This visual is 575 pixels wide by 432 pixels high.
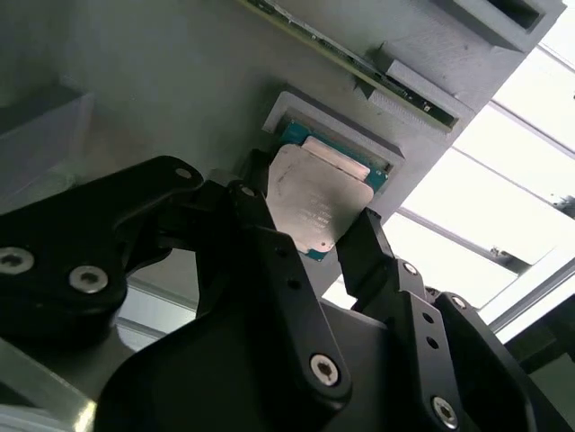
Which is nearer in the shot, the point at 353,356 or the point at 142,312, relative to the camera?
the point at 353,356

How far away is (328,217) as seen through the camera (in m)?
0.15

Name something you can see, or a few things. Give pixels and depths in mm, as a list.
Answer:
- cpu [317,199]: 148 mm

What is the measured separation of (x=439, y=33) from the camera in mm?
128

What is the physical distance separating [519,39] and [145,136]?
14.2 centimetres

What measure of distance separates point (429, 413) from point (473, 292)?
16.3cm

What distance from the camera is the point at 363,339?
0.09 meters

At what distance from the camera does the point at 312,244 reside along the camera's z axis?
160mm

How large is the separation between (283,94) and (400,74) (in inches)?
1.64

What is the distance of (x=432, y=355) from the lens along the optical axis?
0.268 ft

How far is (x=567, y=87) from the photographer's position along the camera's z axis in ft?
0.47

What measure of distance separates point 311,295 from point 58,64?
13.7cm

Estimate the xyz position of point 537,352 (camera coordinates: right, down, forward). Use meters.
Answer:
(1.038, 0.573, 1.451)

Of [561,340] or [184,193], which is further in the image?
[561,340]

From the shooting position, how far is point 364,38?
5.13 inches

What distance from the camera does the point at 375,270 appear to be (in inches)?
5.13

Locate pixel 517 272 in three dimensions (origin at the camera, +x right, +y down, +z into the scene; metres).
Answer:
(0.129, 0.033, 0.197)

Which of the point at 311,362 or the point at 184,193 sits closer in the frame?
the point at 311,362
